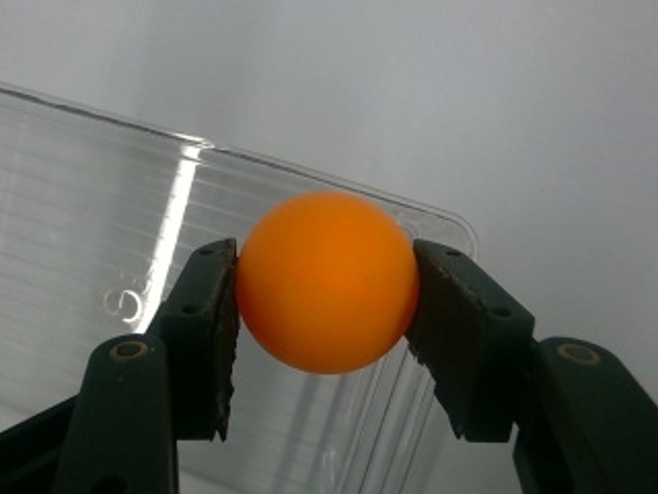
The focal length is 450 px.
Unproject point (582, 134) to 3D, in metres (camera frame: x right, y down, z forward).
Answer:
(0.104, -0.047, 0.195)

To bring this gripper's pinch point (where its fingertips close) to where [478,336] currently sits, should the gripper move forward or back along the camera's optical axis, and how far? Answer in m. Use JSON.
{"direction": "back", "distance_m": 0.042}

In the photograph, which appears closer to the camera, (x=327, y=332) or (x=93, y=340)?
(x=327, y=332)

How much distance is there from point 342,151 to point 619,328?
0.140m

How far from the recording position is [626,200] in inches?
7.75

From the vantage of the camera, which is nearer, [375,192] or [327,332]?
[327,332]

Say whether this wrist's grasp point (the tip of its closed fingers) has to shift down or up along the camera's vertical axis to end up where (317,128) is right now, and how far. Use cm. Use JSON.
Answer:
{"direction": "up", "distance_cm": 5.9}

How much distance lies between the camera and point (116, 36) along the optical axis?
0.197 metres

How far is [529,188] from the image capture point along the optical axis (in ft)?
0.648

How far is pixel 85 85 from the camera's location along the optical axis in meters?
0.200

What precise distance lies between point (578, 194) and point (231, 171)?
0.149m

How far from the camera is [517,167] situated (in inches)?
7.75

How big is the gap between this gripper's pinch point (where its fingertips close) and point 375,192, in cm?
9.3

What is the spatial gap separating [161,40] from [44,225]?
10.6cm

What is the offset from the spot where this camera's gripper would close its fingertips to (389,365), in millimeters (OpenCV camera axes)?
(28, 47, 92)

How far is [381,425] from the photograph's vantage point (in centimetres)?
20.7

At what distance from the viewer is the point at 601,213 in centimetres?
19.8

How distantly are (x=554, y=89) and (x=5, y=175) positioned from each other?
0.835 ft

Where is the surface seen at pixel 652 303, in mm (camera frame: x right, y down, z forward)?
(135, 24, 200)

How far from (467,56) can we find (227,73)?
0.104m

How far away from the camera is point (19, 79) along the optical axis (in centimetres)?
20.0

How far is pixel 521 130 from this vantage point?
0.196 metres

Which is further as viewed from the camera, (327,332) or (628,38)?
(628,38)

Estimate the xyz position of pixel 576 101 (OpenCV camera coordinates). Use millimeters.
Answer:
(102, -60, 194)

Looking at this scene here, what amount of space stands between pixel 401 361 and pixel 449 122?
0.107m
